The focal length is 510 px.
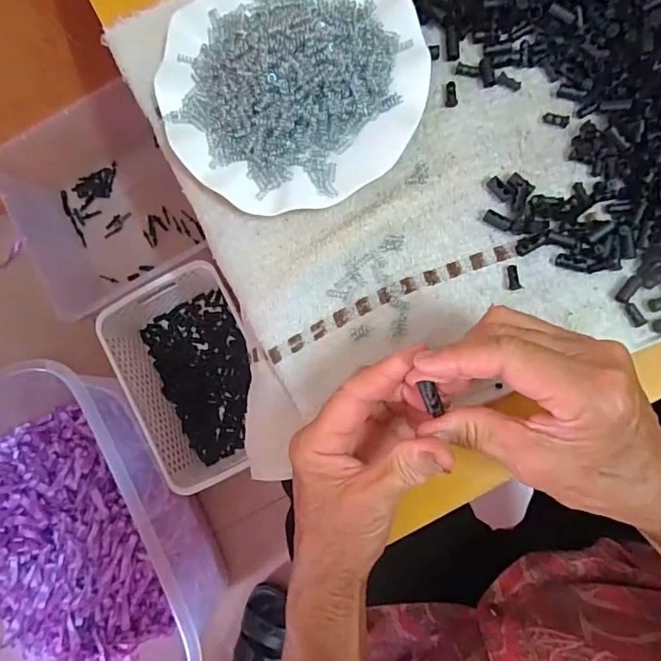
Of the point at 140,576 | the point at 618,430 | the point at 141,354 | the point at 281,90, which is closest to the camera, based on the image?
the point at 618,430

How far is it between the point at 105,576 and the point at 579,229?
75.5 centimetres

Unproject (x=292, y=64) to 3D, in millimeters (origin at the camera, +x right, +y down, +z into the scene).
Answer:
(-24, -170, 323)

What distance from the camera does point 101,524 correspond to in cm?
75.0

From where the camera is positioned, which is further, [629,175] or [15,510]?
[15,510]

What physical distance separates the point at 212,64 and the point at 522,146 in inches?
8.86

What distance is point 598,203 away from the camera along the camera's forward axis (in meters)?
0.35

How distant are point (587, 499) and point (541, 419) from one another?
0.04 m

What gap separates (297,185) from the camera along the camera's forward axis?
13.72 inches

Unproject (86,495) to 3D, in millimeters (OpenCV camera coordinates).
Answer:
(-373, 251, 769)

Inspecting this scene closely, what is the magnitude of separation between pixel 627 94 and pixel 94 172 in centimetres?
83.5

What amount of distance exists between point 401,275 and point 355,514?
16.5 cm

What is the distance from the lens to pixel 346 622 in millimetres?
297

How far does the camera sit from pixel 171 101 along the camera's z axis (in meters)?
0.36

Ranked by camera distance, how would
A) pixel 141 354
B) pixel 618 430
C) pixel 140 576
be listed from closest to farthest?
pixel 618 430 < pixel 140 576 < pixel 141 354

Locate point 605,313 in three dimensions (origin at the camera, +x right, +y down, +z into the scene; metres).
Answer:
(0.183, -0.011, 0.341)

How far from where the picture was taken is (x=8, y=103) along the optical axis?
2.849 ft

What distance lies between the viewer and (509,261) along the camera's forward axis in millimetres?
349

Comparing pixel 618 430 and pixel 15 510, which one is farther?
pixel 15 510

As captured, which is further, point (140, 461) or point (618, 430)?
point (140, 461)

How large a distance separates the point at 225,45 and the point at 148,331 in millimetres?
594

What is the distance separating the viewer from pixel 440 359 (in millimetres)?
251

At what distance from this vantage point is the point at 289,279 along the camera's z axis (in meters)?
0.35
